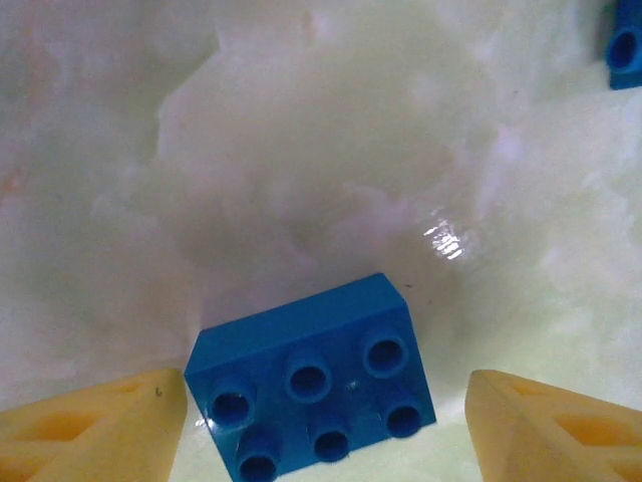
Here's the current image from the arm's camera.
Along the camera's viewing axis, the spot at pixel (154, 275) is 92 millimeters out.
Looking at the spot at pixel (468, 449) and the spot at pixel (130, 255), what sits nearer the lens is the spot at pixel (130, 255).
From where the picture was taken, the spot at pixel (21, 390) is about 95 millimeters away.
